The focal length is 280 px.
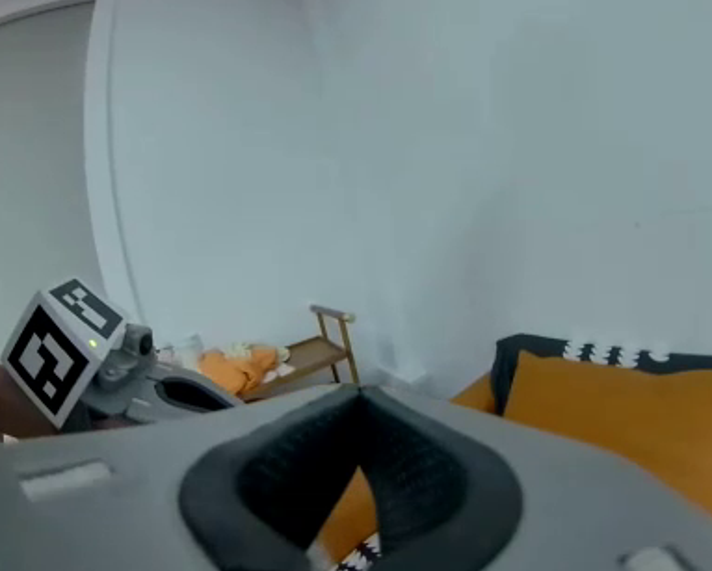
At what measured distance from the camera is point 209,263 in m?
1.00

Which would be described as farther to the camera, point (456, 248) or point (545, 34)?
point (456, 248)

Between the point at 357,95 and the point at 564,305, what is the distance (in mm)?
1080

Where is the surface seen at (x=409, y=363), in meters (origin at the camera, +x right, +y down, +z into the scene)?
(0.236, 0.348, 1.227)

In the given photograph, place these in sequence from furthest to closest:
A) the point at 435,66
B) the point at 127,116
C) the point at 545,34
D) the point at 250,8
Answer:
the point at 250,8 > the point at 127,116 > the point at 435,66 > the point at 545,34

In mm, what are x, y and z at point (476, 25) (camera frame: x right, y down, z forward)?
(345, -725, 555)

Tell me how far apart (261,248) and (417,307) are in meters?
0.67

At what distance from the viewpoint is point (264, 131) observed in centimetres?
105.6

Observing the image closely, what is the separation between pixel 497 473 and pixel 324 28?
1.63m

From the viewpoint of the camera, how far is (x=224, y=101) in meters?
0.96

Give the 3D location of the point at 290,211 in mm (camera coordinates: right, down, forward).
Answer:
(-277, -311, 1143)

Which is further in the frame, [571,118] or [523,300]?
[523,300]

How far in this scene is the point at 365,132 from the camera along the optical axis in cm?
105.3

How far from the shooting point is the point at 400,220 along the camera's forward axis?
1.04m

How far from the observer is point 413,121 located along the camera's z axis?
0.86m

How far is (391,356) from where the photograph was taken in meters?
1.30

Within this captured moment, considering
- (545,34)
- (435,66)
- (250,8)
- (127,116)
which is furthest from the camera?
(250,8)

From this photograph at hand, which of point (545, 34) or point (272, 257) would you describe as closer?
point (545, 34)

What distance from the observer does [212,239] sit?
3.296ft

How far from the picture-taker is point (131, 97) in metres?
0.78

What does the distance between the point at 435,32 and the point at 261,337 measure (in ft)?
4.20

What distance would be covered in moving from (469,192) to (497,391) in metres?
0.58

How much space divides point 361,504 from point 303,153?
124.0cm
